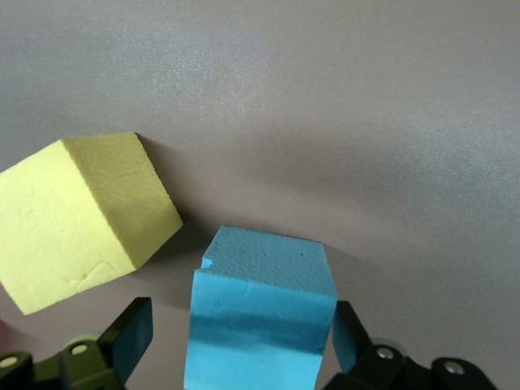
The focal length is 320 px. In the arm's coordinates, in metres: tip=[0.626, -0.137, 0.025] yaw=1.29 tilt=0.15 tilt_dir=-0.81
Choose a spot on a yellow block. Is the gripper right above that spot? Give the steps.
Yellow block: pixel (87, 209)
Going straight down, the gripper lands at: (242, 317)
Offset right in the image ≈ -0.057 m
Offset up in the image ≈ 0.066 m
Image right, in the arm's axes = (cos(yaw), sin(yaw)) = (cos(1.29), sin(1.29)) = (0.277, 0.961)
Image up, in the arm's axes = (-sin(yaw), cos(yaw)) = (-0.961, 0.277)
Move = offset right · image right + offset up · image up = -0.057 · (0.277, 0.961) + 0.066 · (-0.961, 0.277) = (-0.079, -0.036) m
New position = tip + move = (0.626, -0.137) + (-0.079, -0.036) = (0.547, -0.173) m
Distance to move = √((-0.079)² + (-0.036)²) = 0.087 m
Lined up (within 0.02 m)? 0.087 ≥ 0.02, so no
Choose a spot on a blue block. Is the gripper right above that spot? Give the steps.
Blue block: pixel (264, 296)
Going straight down, the gripper lands at: (242, 317)
Offset right in the image ≈ 0.014 m
Offset up in the image ≈ 0.030 m
Image right, in the arm's axes = (cos(yaw), sin(yaw)) = (cos(1.29), sin(1.29)) = (0.277, 0.961)
Image up, in the arm's axes = (-sin(yaw), cos(yaw)) = (-0.961, 0.277)
Move = offset right · image right + offset up · image up = 0.014 · (0.277, 0.961) + 0.030 · (-0.961, 0.277) = (-0.025, 0.022) m
New position = tip + move = (0.626, -0.137) + (-0.025, 0.022) = (0.601, -0.115) m
Distance to move = √((-0.025)² + 0.022²) = 0.033 m
Lined up (within 0.02 m)? 0.033 ≥ 0.02, so no
